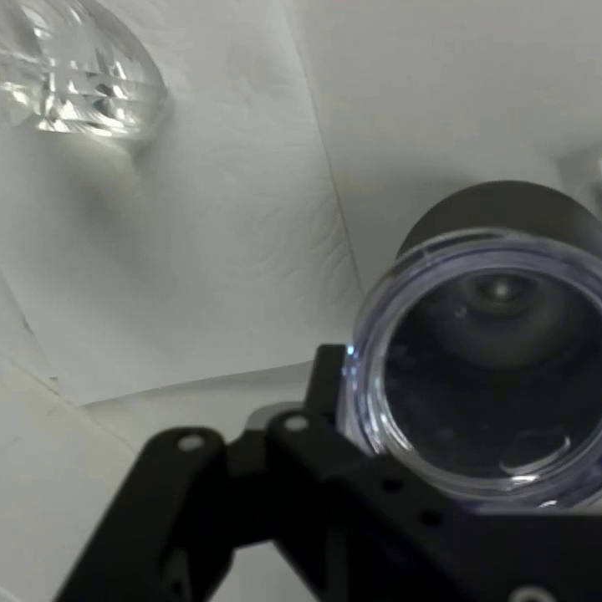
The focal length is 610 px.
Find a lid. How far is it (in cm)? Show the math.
Position in the image: (501, 383)
Edge pixels: (475, 501), (529, 235)
Apparent size = √((529 - 475)² + (501 - 235)²) = 271 px
True size ≈ 7.5 cm
Distance from the camera = focal length × true size / apparent size = 610 × 7.5 / 271 = 16.9 cm
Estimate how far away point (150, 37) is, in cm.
26.4
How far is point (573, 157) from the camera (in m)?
0.26
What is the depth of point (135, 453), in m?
0.34
